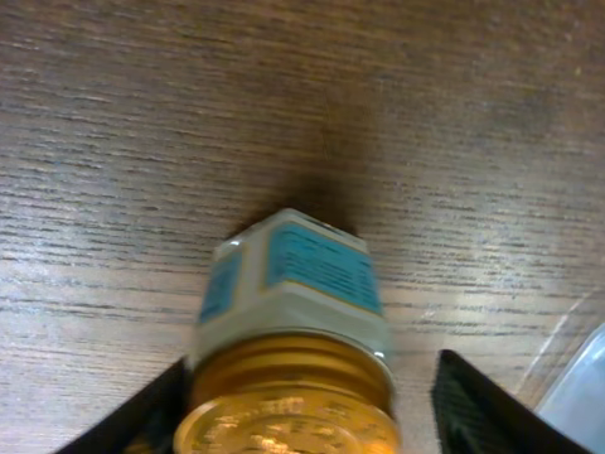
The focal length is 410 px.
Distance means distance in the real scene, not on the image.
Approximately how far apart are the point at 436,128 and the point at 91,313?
110 millimetres

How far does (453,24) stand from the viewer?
8.4cm

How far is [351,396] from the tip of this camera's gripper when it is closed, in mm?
34

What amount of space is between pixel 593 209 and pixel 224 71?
0.101 meters

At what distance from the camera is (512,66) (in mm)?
88

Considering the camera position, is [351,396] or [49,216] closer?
[351,396]

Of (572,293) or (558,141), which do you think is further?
(572,293)

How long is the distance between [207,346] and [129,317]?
2.47 inches

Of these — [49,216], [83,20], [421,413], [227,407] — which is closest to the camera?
[227,407]

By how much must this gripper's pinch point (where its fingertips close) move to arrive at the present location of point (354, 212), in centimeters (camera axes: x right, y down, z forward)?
(1.0, -3.8, 1.2)

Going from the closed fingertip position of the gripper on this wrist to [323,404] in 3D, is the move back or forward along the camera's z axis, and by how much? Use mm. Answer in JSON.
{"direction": "back", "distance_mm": 33}

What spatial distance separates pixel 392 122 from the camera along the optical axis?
0.094 metres

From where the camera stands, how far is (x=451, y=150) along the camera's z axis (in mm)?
98

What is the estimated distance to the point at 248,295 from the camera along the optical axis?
77mm

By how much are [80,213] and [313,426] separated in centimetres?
8.0

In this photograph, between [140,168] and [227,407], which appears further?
[140,168]

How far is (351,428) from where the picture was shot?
0.064 meters

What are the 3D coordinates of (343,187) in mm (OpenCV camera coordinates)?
(10, -10, 103)

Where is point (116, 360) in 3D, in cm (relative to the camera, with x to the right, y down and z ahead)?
(-6.0, 4.3, 13.4)

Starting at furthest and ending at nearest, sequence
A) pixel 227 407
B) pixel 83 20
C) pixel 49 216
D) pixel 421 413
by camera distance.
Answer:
pixel 421 413, pixel 49 216, pixel 83 20, pixel 227 407

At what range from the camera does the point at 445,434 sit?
85 mm

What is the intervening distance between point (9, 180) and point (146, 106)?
0.040 metres

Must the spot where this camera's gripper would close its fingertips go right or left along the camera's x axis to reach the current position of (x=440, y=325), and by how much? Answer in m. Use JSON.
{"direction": "right", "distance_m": 0.040}

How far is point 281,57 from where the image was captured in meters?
0.087

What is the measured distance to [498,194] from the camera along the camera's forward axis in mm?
104

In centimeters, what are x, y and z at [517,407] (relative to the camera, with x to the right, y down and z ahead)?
(3.5, 2.9, 6.4)

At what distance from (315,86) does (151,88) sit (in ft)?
0.117
